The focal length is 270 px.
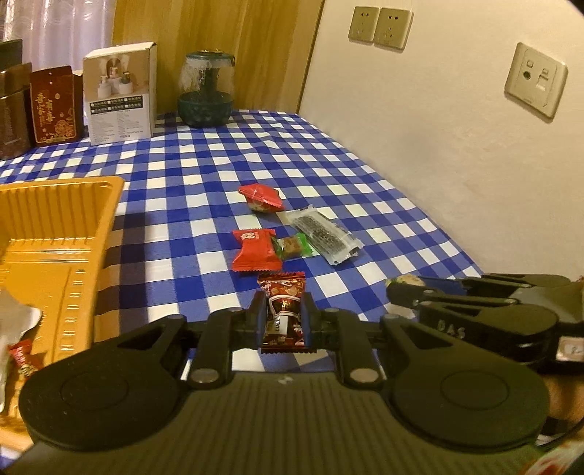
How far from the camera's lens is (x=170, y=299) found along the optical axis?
8.78 inches

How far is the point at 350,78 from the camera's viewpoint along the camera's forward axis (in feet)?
1.728

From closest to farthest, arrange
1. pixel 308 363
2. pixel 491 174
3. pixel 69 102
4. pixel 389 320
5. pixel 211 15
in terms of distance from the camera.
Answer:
pixel 389 320 < pixel 308 363 < pixel 491 174 < pixel 69 102 < pixel 211 15

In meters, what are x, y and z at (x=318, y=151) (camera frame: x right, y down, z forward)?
(0.070, -0.161, 0.536)

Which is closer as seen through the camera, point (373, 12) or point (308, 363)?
point (308, 363)

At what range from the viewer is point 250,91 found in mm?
638

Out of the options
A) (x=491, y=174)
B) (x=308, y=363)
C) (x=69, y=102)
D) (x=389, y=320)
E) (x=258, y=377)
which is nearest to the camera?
(x=258, y=377)

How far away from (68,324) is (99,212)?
129 millimetres

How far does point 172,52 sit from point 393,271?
0.619 metres

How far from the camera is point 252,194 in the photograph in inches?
12.10

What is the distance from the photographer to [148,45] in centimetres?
36.7

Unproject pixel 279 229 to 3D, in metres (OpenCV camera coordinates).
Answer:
(-0.005, -0.002, 0.327)

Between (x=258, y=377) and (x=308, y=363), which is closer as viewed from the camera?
(x=258, y=377)

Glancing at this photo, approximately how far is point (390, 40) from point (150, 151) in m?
0.492

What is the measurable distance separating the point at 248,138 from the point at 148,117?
207 millimetres

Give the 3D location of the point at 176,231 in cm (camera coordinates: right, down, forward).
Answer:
(-12.1, 0.1, 29.1)

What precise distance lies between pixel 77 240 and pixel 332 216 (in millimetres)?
328

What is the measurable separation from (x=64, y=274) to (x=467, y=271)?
19.77 inches

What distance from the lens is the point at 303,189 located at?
407 mm

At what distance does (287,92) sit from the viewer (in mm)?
682

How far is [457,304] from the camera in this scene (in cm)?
13.4

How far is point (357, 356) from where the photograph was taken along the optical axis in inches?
2.69

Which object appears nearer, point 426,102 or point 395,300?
point 395,300
